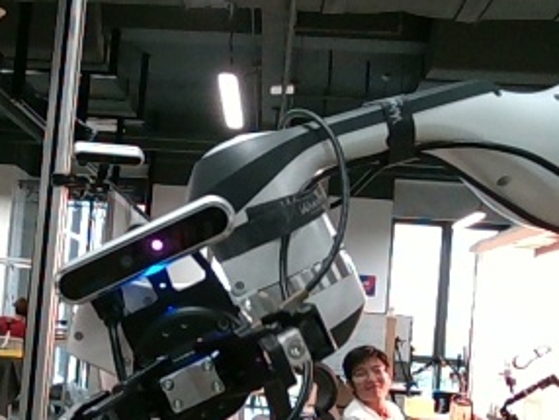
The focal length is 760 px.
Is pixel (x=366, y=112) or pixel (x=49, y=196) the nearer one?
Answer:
pixel (x=366, y=112)
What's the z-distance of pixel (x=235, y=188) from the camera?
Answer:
49.8 cm
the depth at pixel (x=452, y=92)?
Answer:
56.2 cm
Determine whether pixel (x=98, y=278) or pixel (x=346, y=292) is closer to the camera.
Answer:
pixel (x=98, y=278)
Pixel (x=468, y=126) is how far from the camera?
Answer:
55.0 cm
